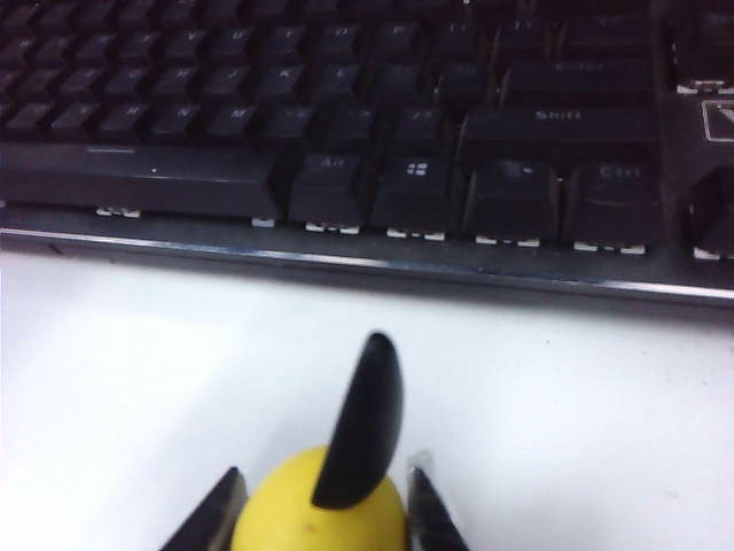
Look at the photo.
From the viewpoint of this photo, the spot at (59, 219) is 164 millimeters away.
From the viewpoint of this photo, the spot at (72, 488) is 133 millimeters away.
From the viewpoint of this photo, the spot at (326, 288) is 160 millimeters away.
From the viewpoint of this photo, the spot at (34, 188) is 162 millimeters away.
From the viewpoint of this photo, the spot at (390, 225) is 133 millimeters away.
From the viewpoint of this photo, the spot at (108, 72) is 179 millimeters away.
